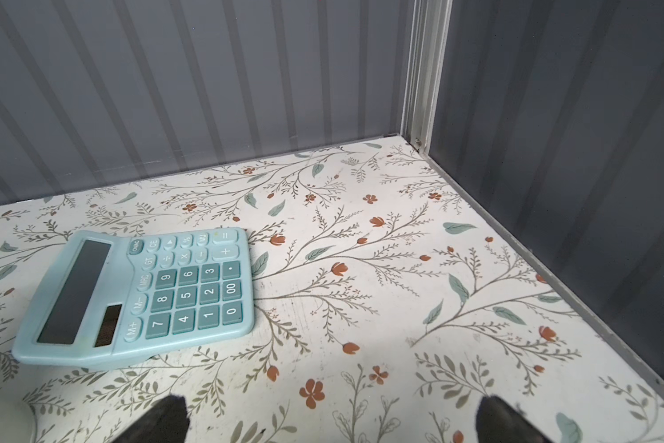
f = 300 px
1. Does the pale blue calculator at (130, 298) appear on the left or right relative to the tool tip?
left
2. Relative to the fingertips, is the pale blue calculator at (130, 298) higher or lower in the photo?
higher
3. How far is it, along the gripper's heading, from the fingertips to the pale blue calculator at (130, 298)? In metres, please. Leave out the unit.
0.127
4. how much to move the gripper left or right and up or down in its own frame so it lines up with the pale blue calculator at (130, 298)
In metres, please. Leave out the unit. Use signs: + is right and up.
-0.153, -0.053
